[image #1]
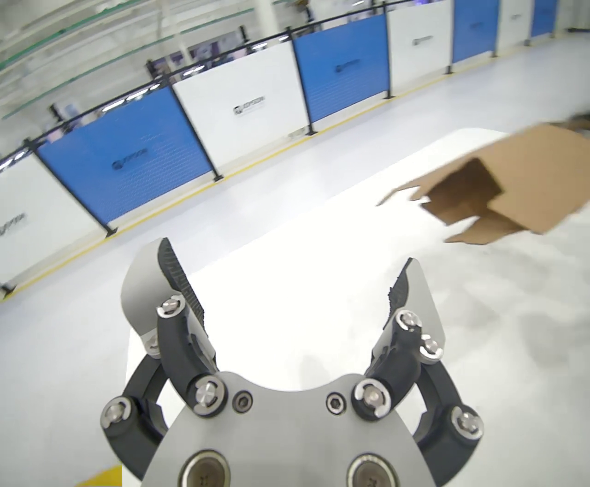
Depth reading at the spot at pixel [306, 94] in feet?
8.8 ft
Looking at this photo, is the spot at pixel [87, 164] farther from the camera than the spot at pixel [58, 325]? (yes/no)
yes
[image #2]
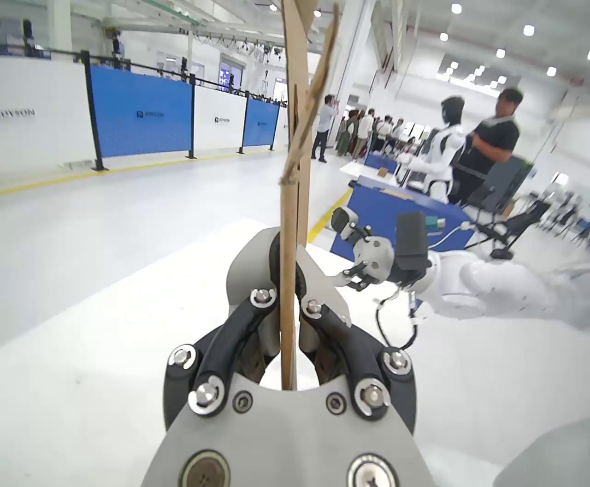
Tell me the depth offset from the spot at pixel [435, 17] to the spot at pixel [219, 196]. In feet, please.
-6.0 ft
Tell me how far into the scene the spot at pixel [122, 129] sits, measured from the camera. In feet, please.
8.0 ft
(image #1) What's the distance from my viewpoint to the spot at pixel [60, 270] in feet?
7.5 ft
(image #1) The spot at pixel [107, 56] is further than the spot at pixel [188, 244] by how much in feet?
4.5 ft
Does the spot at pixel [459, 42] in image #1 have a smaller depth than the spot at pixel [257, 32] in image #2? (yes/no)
yes
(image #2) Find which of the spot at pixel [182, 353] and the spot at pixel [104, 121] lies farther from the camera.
the spot at pixel [104, 121]
